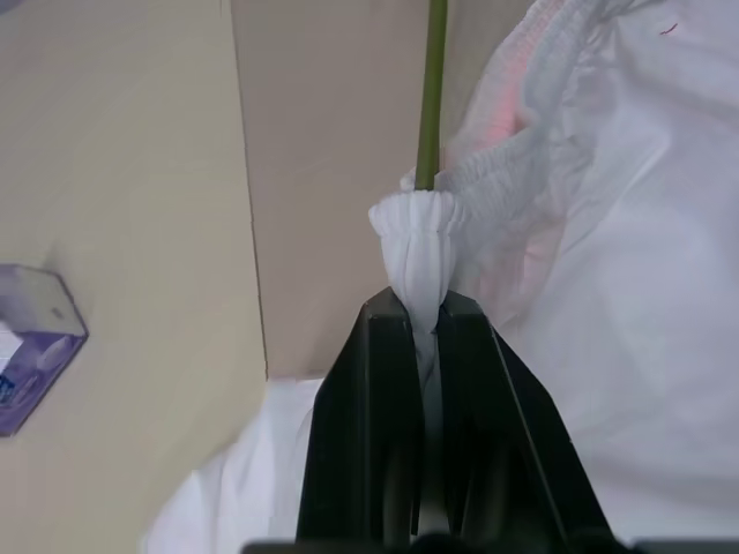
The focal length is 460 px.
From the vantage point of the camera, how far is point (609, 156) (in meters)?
0.21

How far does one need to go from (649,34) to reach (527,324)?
0.15 m

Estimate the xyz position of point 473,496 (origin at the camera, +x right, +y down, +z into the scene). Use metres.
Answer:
(0.015, 0.030, 0.062)

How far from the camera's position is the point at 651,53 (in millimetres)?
210

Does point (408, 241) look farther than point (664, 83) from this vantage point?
No

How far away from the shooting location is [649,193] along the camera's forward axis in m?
0.20

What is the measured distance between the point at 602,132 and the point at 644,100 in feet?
0.08

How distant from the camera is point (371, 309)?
0.07 m

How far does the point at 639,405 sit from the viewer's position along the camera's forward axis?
0.18m

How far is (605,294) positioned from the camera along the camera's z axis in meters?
0.20

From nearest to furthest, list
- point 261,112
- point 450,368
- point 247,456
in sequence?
1. point 450,368
2. point 247,456
3. point 261,112

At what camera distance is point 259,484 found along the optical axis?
0.25 metres

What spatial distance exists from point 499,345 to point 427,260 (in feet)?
0.06

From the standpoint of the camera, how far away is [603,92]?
213 mm

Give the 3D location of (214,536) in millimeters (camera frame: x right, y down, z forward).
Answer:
(-86, 143, 252)

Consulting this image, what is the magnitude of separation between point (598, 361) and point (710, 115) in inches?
4.71

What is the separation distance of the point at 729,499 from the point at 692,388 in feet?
0.13

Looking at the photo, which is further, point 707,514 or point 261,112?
point 261,112

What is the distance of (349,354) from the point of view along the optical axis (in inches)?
2.73

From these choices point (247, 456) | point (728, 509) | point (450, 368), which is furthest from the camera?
point (247, 456)

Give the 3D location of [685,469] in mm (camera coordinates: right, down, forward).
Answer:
(123, 73, 173)
